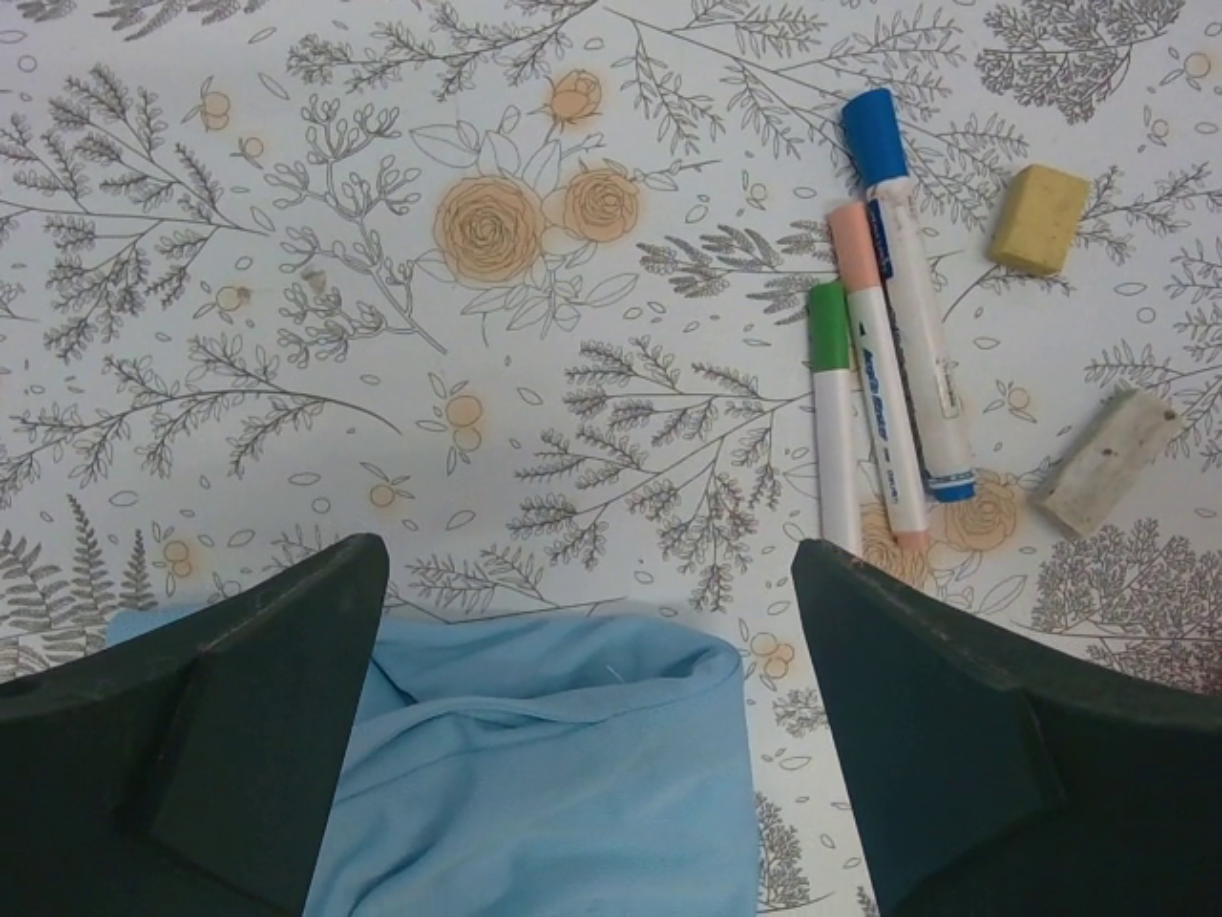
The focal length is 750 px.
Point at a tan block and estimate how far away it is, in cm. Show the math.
Location: (1045, 201)
Edges: (1023, 269), (1056, 170)
Apparent span = √((1056 - 1023)² + (269 - 170)²) = 104 px
Real span ≈ 3.5 cm
Depth = focal length · real span / apparent span = 750 · 3.5 / 104 = 25.2 cm
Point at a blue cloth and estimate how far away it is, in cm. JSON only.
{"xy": [541, 768], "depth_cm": 23.5}
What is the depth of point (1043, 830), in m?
0.07
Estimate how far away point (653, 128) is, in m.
0.27
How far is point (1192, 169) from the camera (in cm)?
26.6
